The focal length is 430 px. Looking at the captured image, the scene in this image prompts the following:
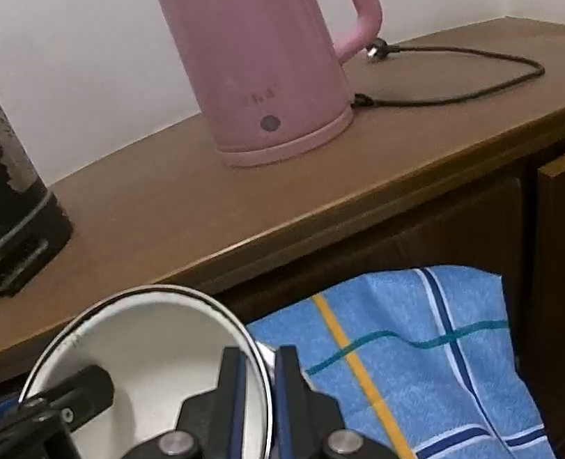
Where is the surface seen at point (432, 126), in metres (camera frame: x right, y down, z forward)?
(0.126, -0.087, 0.337)

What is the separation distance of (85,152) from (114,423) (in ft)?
1.76

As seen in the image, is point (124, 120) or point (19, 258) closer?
point (19, 258)

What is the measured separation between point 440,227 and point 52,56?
0.56 m

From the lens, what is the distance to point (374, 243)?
0.31 metres

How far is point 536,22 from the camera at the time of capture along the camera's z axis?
57.5 cm

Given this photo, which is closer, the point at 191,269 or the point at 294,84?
the point at 191,269

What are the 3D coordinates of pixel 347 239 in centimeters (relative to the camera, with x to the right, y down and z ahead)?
(4.6, 0.7, 30.1)

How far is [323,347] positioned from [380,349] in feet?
0.11

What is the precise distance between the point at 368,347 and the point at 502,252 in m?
0.20

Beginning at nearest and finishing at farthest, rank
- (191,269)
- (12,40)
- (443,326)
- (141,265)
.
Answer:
(443,326), (191,269), (141,265), (12,40)

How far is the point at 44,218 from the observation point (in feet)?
1.17

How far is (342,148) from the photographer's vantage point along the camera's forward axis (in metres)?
0.35

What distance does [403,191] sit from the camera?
0.951 ft

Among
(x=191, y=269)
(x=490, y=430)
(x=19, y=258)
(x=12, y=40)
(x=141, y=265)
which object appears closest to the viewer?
(x=490, y=430)

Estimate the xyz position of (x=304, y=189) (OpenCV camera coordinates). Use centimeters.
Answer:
(1.6, -3.0, 31.3)

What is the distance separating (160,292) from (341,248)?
16.9cm

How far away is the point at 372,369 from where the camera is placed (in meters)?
0.22

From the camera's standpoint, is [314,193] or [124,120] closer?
[314,193]

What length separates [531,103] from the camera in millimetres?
323

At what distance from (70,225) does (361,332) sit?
0.31m

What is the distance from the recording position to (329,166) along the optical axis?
33.1 centimetres

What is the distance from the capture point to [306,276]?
0.994 ft
